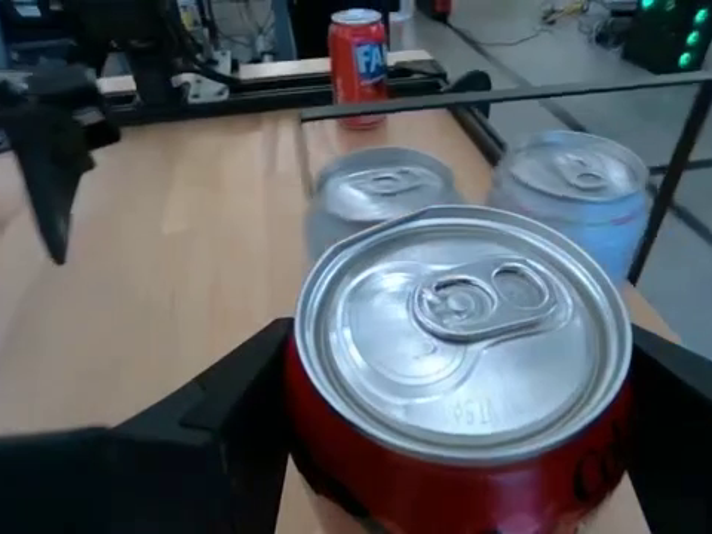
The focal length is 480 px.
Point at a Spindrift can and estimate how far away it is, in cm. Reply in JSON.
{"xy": [381, 183], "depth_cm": 17.9}
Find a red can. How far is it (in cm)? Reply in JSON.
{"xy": [358, 30], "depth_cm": 50.9}
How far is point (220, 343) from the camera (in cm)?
33.6
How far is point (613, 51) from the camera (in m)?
3.278
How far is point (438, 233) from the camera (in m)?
0.098
